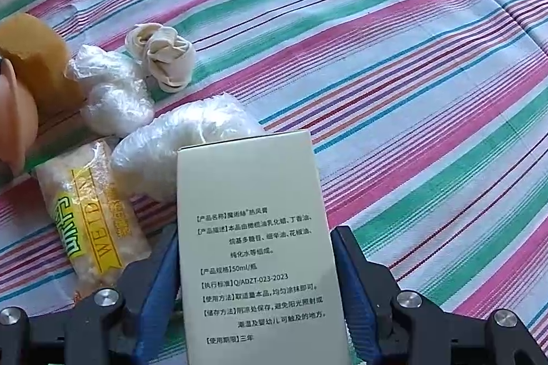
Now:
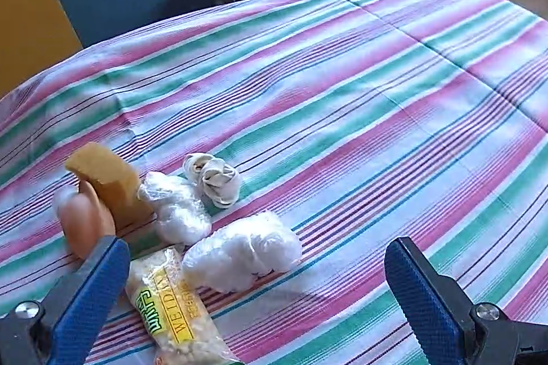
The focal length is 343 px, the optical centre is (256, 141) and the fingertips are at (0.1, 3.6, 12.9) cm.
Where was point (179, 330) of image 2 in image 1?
[102, 254]
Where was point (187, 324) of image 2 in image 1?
[114, 246]
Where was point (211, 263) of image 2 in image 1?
[148, 159]
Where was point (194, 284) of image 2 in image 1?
[125, 190]
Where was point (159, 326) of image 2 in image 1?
[77, 247]
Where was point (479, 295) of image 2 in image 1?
[485, 236]
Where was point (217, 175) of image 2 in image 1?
[166, 48]
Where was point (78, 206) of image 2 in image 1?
out of view
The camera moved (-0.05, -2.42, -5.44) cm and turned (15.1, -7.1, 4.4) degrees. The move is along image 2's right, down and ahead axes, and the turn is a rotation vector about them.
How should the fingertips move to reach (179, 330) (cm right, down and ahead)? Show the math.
Same point in image 1: (102, 254)
Lens distortion: too large to triangulate
Depth ≈ 17.9 cm
Right of the camera ≈ -4.6 cm
Down from the camera ≈ 11.3 cm
From the fingertips = (right, down, depth) - fingertips = (-4.6, 11.3, 17.9) - (0.1, 3.6, 12.9) = (-4.7, 7.7, 5.0) cm
Between the fingers? no
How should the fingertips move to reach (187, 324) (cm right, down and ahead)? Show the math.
Same point in image 1: (114, 246)
Lens distortion: too large to triangulate
Depth ≈ 18.3 cm
Right of the camera ≈ -4.2 cm
Down from the camera ≈ 11.1 cm
From the fingertips = (right, down, depth) - fingertips = (-4.2, 11.1, 18.3) - (0.1, 3.6, 12.9) = (-4.3, 7.5, 5.4) cm
Between the fingers? no
